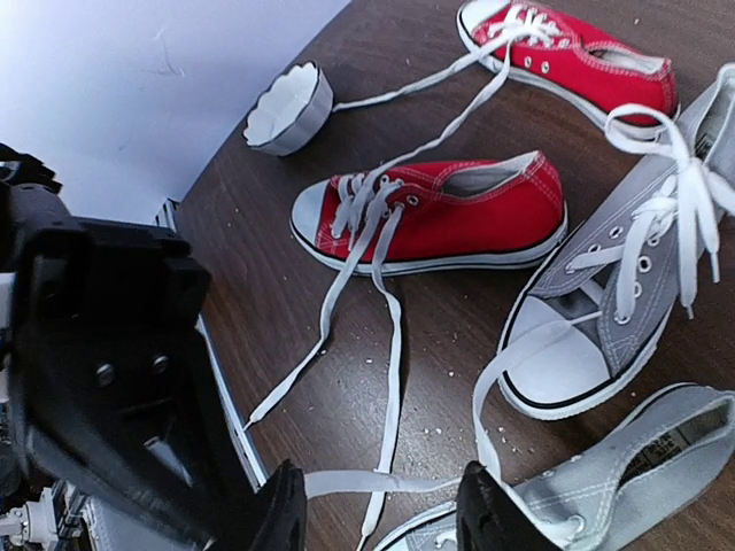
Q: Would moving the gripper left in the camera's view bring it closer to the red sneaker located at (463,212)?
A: No.
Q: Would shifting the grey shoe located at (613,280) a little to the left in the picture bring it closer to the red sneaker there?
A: Yes.
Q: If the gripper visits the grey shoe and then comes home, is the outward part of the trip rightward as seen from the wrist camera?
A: Yes.
